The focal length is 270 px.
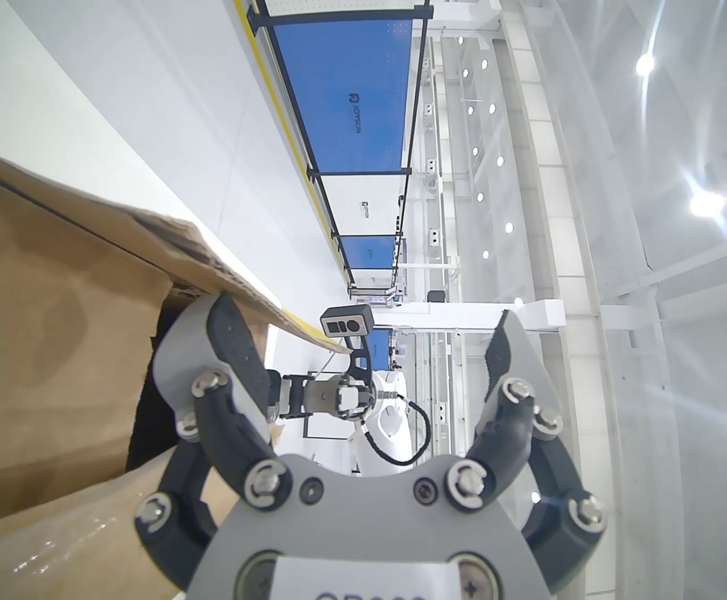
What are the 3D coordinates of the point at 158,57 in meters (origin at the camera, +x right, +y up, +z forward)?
(-0.860, 0.989, 1.008)

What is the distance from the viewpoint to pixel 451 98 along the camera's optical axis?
6655mm

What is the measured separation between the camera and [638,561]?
3368 millimetres

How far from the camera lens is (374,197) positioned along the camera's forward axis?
11.238ft

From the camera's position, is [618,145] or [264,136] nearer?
[264,136]

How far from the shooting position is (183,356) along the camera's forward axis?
3.21 inches

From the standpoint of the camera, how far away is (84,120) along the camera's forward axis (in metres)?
0.255

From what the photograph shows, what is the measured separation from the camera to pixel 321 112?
2312mm

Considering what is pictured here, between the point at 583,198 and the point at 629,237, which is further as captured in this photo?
the point at 583,198

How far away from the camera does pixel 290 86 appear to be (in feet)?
6.858

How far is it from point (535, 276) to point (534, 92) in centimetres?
354.0

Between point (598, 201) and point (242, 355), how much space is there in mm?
5845

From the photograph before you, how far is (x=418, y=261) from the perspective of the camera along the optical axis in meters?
6.557

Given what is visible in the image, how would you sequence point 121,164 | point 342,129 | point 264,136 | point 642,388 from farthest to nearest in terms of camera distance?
point 642,388, point 342,129, point 264,136, point 121,164

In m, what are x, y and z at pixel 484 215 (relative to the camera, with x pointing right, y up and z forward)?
(2.750, 2.037, 6.419)

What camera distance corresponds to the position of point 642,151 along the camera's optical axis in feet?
11.144

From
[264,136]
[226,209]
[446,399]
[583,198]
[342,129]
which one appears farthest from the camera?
[446,399]

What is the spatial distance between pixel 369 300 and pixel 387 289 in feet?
1.818

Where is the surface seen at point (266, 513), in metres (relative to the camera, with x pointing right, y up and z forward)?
(-0.022, -0.045, 0.055)

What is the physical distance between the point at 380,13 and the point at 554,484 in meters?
2.418

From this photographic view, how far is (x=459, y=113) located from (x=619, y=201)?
4539 mm

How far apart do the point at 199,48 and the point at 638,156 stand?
5.159m

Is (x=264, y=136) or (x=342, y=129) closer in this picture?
(x=264, y=136)
